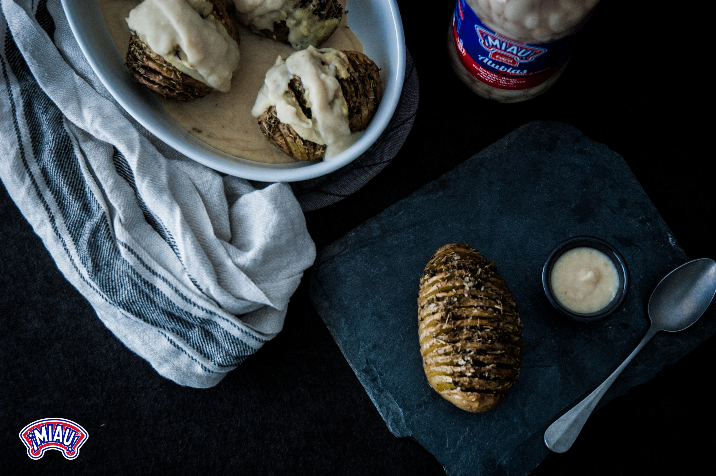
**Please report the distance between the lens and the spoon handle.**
42.2 cm

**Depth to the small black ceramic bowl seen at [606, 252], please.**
41.1 cm

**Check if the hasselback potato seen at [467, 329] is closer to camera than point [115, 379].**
yes

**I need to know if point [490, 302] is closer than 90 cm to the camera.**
yes

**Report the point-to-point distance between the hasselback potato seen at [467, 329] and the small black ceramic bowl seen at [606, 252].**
11.3 cm

